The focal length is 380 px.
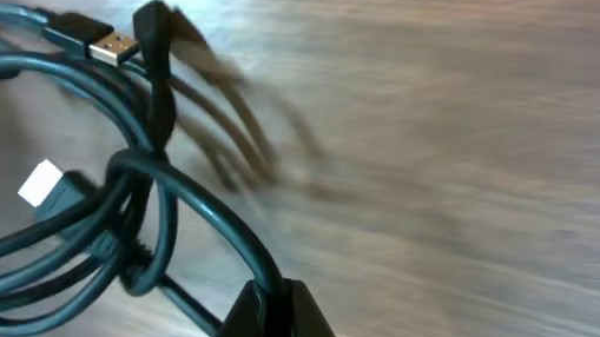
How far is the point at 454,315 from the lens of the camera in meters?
0.150

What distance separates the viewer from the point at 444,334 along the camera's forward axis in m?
0.152

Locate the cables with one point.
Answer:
(169, 202)

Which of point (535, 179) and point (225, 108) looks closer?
point (535, 179)

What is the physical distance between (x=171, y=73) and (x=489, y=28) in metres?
0.126

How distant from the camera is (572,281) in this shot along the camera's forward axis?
5.39 inches

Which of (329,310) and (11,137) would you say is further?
(11,137)

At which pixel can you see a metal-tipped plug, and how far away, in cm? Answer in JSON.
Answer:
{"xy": [99, 43], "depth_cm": 14.9}

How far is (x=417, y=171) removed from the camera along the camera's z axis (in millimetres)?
145

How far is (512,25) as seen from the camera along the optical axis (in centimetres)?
12.9

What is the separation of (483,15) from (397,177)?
0.063 m

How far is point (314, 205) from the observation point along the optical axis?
0.518 feet

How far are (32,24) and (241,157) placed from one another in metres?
0.127

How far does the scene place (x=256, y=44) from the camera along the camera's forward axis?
15.3 centimetres

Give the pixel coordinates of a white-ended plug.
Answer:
(44, 183)

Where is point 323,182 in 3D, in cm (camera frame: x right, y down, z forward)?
(0.9, 0.5, 15.5)

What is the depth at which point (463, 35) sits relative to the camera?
133 mm

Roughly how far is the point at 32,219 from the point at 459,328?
0.719 ft

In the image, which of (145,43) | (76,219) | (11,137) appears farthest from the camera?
(11,137)

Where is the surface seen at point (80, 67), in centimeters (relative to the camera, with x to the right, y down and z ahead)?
(-8.3, -3.8, 13.9)
